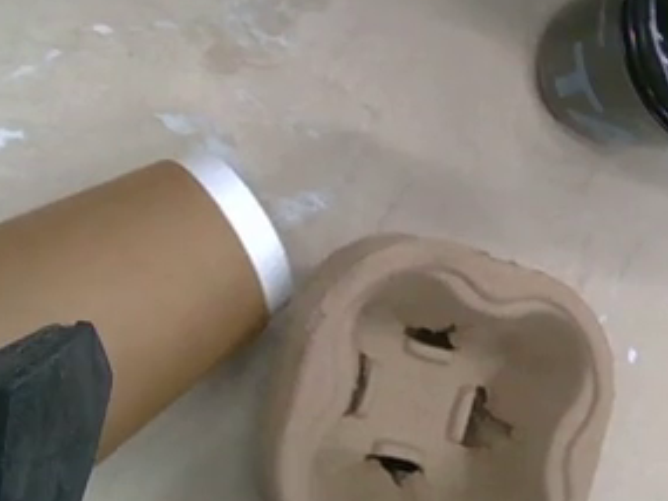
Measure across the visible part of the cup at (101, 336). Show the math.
True span ≈ 7.2 cm
Opposite edges: (51, 205), (138, 430)
Apparent span = √((138 - 51)² + (430 - 205)²) = 241 px
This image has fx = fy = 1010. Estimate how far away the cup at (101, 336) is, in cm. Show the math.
Distance from the camera = focal length · true span / apparent span = 1010 · 7.2 / 241 = 30.2 cm
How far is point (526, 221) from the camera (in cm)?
41.6
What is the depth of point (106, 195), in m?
0.307
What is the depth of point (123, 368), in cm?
28.6
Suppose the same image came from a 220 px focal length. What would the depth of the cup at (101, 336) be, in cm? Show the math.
Distance from the camera = focal length · true span / apparent span = 220 · 7.2 / 241 = 6.6 cm
